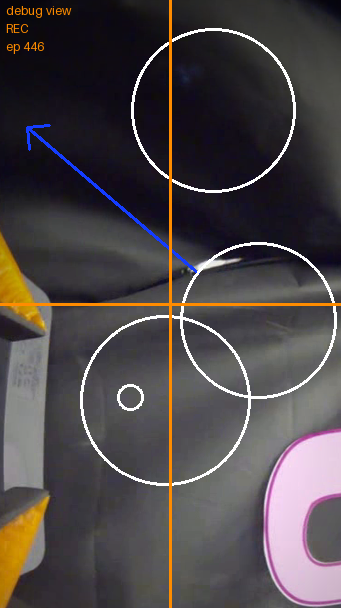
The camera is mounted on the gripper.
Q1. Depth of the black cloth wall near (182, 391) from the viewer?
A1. Its depth is about 455 mm.

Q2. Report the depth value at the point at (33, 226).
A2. It's 431 mm away.

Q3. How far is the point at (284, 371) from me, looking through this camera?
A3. 427 mm.

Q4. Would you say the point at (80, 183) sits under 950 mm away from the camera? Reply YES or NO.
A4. YES.

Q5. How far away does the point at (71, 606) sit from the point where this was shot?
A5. The point at (71, 606) sits about 292 mm away.

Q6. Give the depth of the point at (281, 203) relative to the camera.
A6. Maybe 370 mm.

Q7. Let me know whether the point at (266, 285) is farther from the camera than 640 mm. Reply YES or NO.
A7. NO.

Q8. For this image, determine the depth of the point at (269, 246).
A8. Approximately 437 mm.

